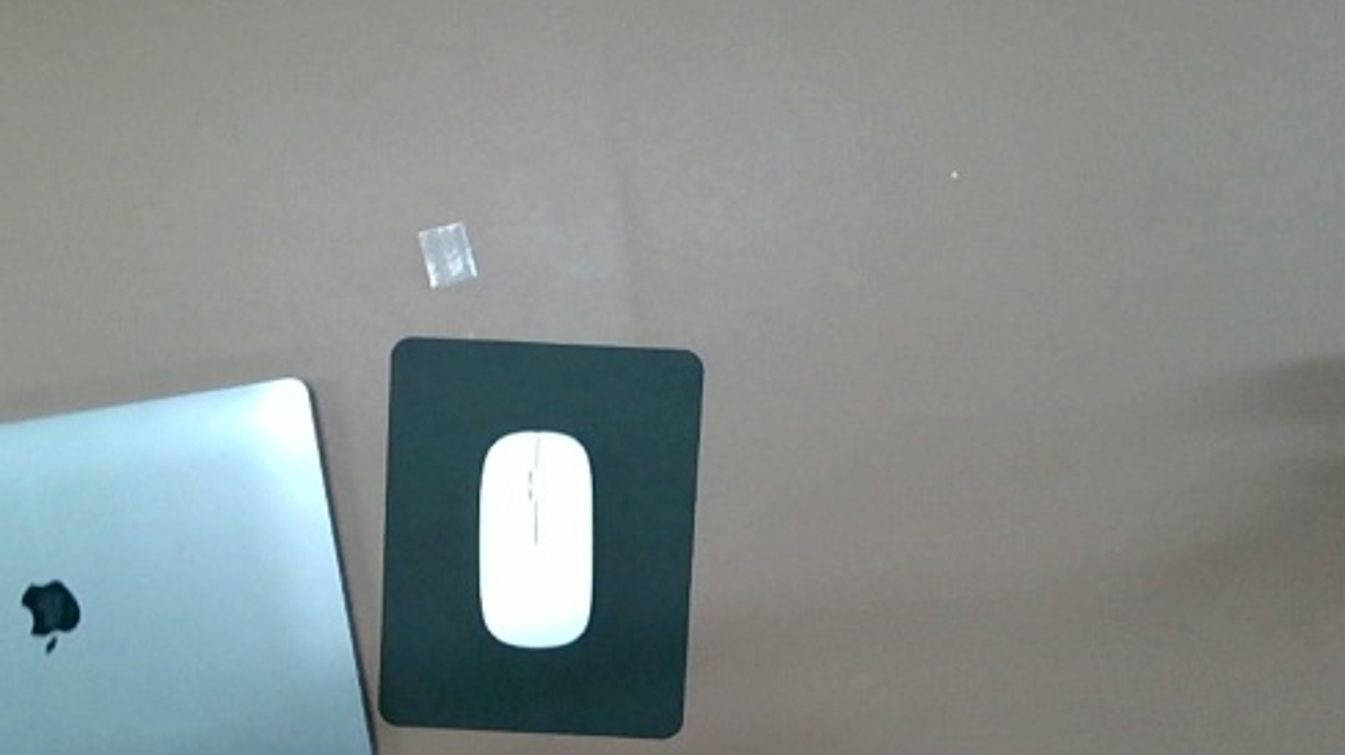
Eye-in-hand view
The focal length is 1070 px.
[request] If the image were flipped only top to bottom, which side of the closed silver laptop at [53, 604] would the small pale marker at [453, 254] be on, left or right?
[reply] right
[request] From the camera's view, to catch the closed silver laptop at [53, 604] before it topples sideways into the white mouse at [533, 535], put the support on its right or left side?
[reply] right
